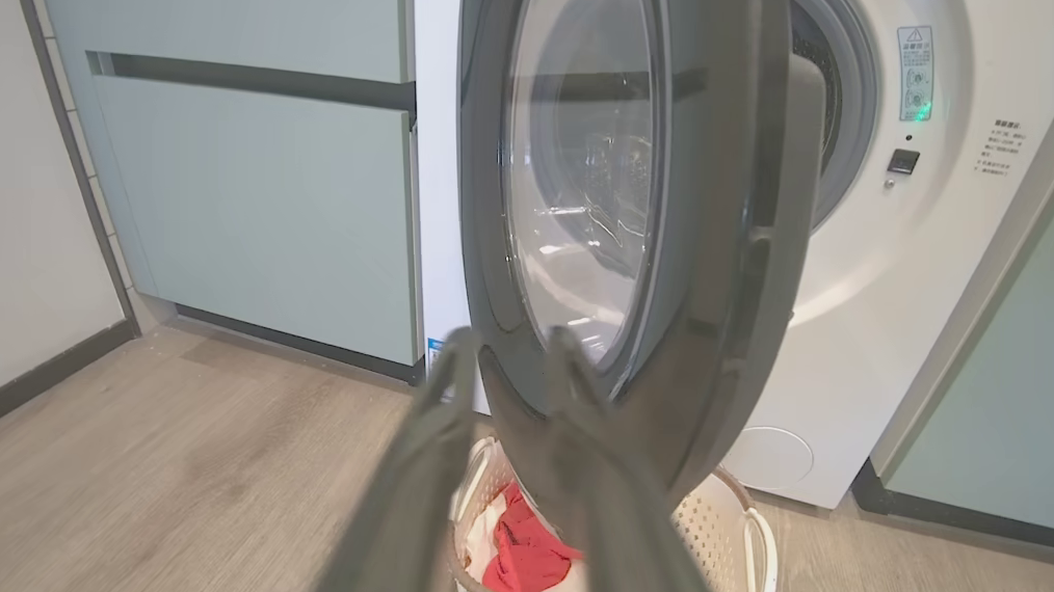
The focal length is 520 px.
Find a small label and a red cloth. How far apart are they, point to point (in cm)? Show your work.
Small label: pixel (916, 34), depth: about 42.7 cm
Red cloth: pixel (532, 562), depth: about 50.7 cm
Gap across the image: about 59.0 cm
Depth gap = 50.7 - 42.7 = 8.0 cm
Total distance = sqrt(gap across the image^2 + depth gap^2) = sqrt(59.0^2 + 8.0^2) = 59.5 cm
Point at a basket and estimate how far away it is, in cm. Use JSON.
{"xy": [721, 526], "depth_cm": 55.5}
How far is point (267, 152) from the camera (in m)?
0.689
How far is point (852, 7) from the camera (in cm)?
43.3
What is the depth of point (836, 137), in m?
0.487
